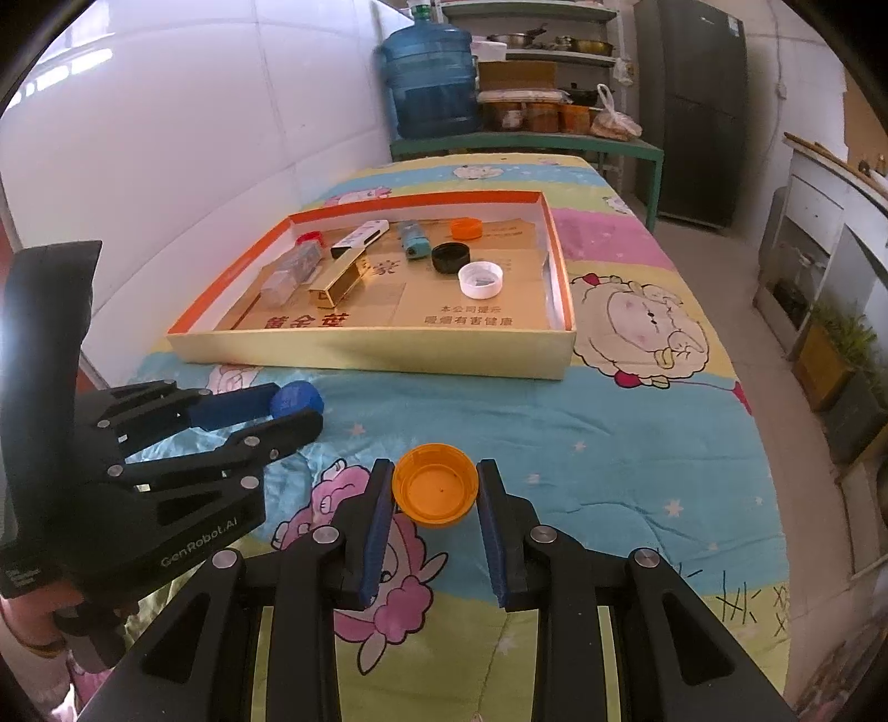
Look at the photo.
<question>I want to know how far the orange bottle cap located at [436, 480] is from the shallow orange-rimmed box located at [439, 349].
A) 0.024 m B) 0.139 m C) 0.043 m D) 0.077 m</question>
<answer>D</answer>
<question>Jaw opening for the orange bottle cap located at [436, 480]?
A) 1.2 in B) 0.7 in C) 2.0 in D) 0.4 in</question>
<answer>A</answer>
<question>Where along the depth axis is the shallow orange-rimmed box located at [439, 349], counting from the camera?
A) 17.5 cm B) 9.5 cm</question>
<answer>A</answer>
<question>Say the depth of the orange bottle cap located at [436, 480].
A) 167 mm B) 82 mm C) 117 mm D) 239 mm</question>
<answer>C</answer>
